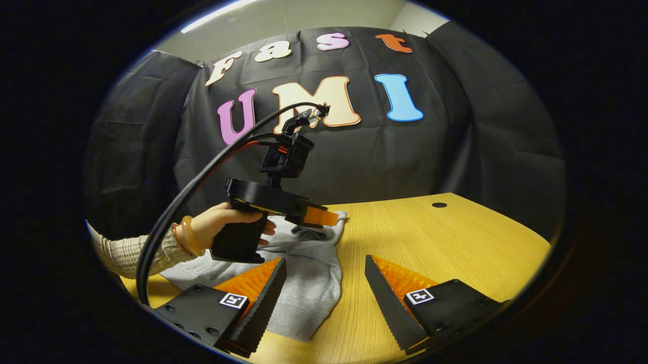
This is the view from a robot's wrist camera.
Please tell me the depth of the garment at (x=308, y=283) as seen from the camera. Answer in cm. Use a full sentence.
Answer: The distance between the lens and the garment at (x=308, y=283) is 20.2 cm.
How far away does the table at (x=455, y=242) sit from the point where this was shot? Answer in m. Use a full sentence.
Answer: The table at (x=455, y=242) is at a depth of 0.237 m.
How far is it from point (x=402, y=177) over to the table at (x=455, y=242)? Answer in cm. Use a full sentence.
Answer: A straight line from point (x=402, y=177) to the table at (x=455, y=242) would be 42.6 cm long.
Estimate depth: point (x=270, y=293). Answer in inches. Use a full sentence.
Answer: The distance between the lens and point (x=270, y=293) is 3.4 in.
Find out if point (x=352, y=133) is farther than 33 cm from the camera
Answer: Yes.
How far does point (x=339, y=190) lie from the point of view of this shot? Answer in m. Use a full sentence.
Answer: Seen from the camera, point (x=339, y=190) lies at a depth of 0.670 m.
